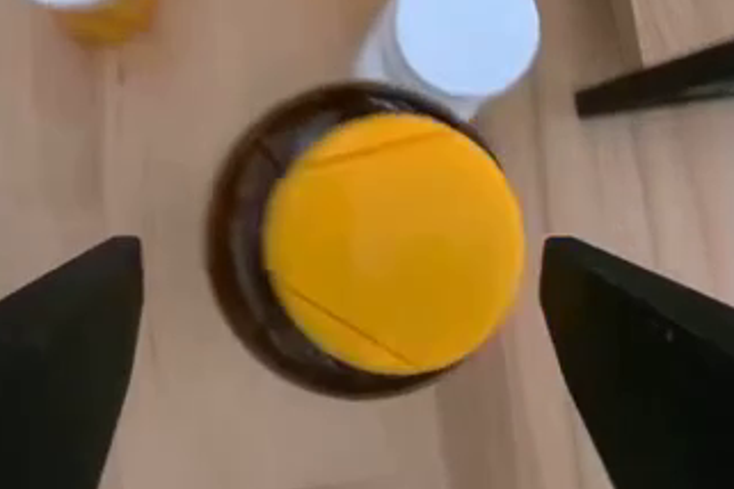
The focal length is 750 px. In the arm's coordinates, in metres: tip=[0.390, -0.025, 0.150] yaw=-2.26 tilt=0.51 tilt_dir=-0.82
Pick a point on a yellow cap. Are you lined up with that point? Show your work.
Yellow cap: at (389, 243)
Where the gripper would land: (330, 261)
Offset right in the picture: about 0.010 m
Offset up in the picture: about 0.003 m
Picture right, in the arm's axes = (cos(yaw), sin(yaw)) = (cos(-2.26), sin(-2.26)) = (-0.636, -0.772)
Picture up, in the arm's axes = (-sin(yaw), cos(yaw)) = (0.772, -0.636)
Move = offset right * picture right + offset up * picture up = 0.010 * (-0.636, -0.772) + 0.003 * (0.772, -0.636) = (-0.004, -0.010) m
Target = tip + move = (0.390, -0.025) + (-0.004, -0.010) = (0.386, -0.035) m
Distance to move = sqrt((-0.004)^2 + (-0.010)^2) = 0.011 m
Lined up (within 0.02 m)? 0.011 < 0.02, so yes
